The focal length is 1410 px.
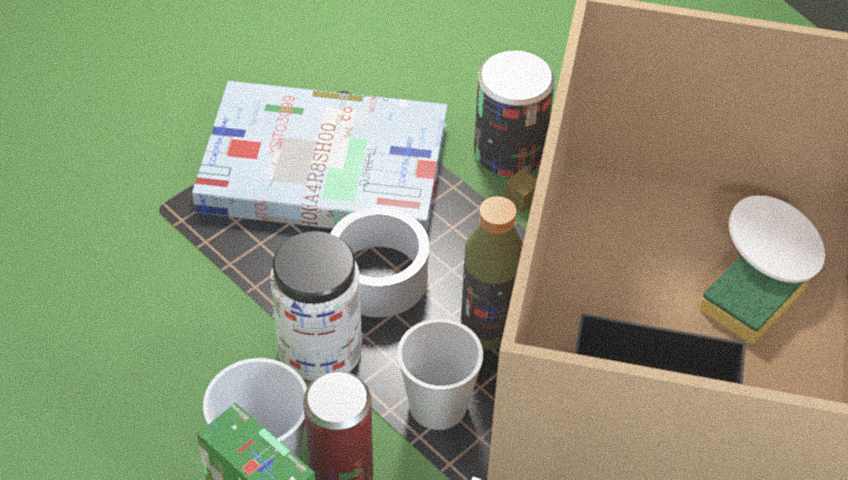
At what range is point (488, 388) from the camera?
49.39 inches

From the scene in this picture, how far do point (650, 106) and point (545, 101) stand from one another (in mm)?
99

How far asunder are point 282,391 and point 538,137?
15.02 inches

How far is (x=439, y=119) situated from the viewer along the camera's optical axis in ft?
4.677

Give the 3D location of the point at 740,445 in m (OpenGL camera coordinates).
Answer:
(0.234, -0.152, -1.040)

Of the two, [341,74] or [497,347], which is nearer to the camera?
[497,347]

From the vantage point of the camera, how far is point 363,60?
1.522 meters

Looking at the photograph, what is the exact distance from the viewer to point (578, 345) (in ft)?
3.987

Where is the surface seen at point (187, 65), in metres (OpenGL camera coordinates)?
(-0.254, 0.187, -1.513)

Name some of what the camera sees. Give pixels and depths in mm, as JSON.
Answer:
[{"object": "coaster", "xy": [776, 239], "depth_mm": 1312}, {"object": "bottle", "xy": [490, 271], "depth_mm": 1193}]

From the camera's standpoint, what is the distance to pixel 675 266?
4.403 ft

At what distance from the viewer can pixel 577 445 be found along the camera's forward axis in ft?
3.567

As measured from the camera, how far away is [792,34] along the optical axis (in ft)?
4.056

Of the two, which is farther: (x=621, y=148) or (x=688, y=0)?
(x=688, y=0)

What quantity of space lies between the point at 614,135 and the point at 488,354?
0.262 meters

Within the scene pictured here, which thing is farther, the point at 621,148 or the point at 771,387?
the point at 621,148

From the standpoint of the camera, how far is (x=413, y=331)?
1.196 metres

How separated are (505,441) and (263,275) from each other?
1.105 feet
